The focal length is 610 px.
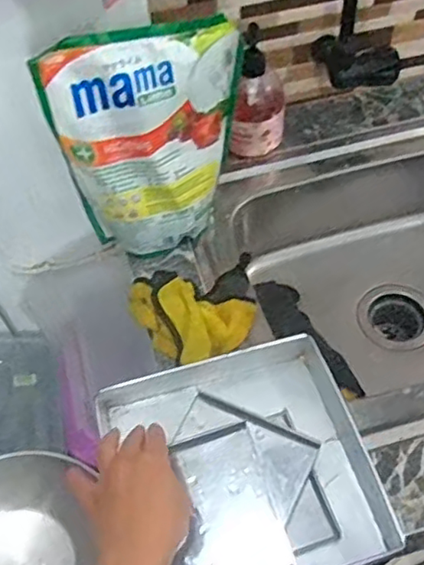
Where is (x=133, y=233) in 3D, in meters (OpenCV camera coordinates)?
(-0.092, -0.055, 0.724)

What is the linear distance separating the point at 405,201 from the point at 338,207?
0.105 m

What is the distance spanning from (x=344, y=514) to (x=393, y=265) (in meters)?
0.493

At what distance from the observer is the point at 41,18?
0.604m

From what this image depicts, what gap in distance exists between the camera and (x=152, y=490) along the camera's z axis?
44.9cm

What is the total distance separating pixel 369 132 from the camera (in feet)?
2.841

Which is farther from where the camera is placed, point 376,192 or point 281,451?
point 376,192

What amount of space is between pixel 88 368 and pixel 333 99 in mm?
519

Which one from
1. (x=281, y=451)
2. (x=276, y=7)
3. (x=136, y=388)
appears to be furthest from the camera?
(x=276, y=7)

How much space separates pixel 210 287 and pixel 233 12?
1.084 ft

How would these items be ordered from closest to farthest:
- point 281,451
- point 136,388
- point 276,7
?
point 281,451
point 136,388
point 276,7

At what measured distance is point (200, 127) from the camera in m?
0.677

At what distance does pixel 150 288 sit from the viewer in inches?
26.76

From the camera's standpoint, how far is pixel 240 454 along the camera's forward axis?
0.553m

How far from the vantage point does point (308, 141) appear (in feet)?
2.824

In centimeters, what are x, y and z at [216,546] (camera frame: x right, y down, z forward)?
(0.4, 23.2, 51.6)

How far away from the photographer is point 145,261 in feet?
2.451

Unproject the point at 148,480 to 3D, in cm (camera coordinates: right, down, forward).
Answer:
(-4.9, 15.2, 45.4)

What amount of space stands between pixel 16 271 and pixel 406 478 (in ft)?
1.926

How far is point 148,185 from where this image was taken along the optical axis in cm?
67.6

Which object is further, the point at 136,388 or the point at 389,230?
the point at 389,230

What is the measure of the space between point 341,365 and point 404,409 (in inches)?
6.27
